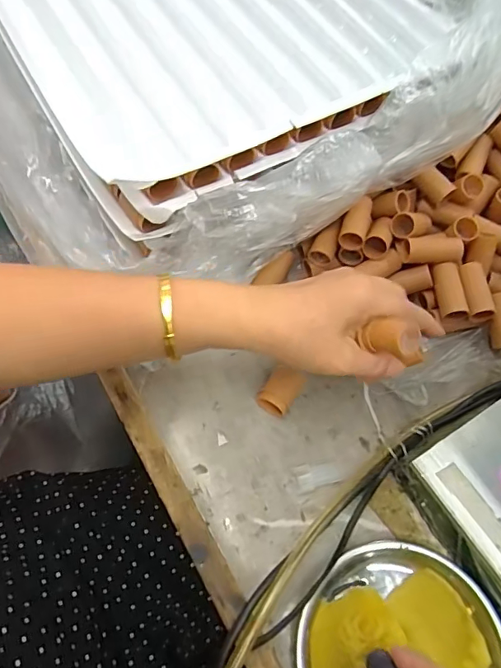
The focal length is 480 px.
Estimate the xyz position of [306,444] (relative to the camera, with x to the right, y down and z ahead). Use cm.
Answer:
(4.3, 8.6, 37.5)

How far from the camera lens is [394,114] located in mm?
360

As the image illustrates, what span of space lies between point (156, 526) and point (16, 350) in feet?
0.756

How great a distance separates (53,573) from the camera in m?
0.365

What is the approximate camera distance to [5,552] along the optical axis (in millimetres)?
364

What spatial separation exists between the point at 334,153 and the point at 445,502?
0.243 meters

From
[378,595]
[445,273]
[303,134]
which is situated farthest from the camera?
[445,273]

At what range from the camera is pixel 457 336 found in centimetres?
41.0

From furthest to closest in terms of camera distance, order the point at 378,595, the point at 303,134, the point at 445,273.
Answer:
1. the point at 445,273
2. the point at 303,134
3. the point at 378,595

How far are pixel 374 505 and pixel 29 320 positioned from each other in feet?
0.879

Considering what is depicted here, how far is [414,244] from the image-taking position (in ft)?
1.291

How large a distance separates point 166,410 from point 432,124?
0.309 metres

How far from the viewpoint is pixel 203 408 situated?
0.386 metres

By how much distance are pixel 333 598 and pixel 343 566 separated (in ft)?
0.072

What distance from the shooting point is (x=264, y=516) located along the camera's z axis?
353mm

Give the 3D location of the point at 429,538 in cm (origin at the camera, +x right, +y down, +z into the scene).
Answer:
(12.9, 14.7, 34.9)

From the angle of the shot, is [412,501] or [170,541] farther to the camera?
[170,541]

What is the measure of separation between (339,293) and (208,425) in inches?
6.13

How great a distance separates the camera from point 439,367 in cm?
39.6

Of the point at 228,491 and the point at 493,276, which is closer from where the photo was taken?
the point at 228,491

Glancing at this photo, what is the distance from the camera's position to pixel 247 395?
39.4 cm

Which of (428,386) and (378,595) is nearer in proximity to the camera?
(378,595)

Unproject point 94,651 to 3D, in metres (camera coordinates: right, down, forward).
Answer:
(-0.109, 0.221, 0.338)
